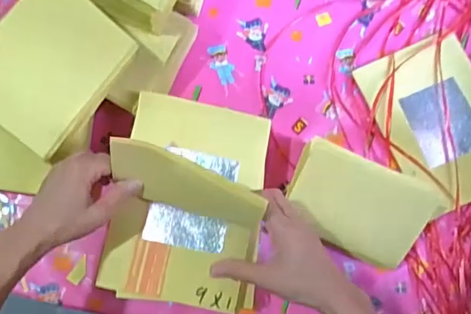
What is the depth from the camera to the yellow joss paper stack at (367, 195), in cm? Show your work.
Edges: (303, 148), (450, 208)
Physical size across the line of sight: about 20.1 cm
Apparent size = sqrt((450 - 303)^2 + (208 - 148)^2) = 159 px
Focal length: about 460 px
Depth = focal length * physical size / apparent size = 460 * 20.1 / 159 = 58.2 cm
